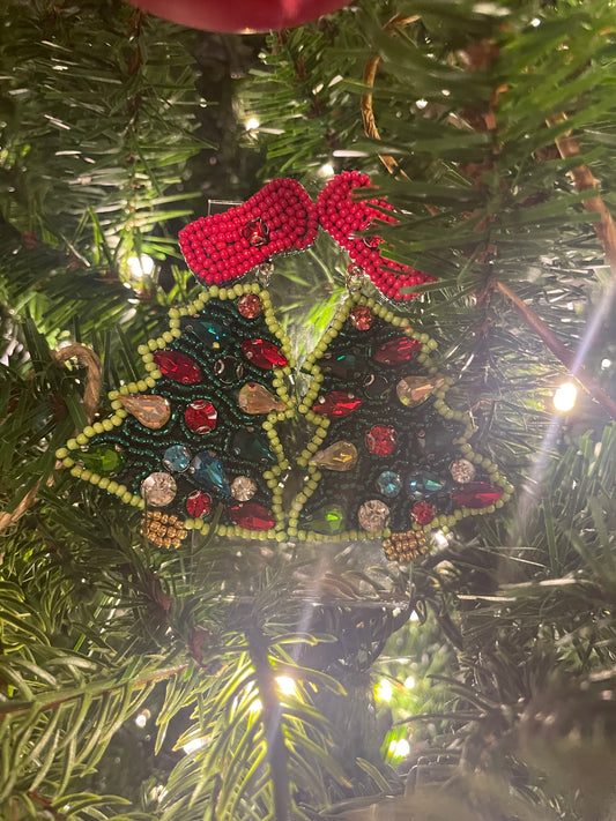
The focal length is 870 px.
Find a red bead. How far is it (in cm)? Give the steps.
Location: (476, 494)
Edges: (452, 497), (502, 493)
Size in the image = √((502 − 452)² + (497 − 493)²) = 50 px
True size ≈ 1.1 cm
Distance from the camera = focal length × true size ÷ size in the image = 870 × 1.1 ÷ 50 = 19.1 cm
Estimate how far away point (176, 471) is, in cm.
19.9
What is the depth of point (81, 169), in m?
0.202
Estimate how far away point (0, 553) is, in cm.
20.9
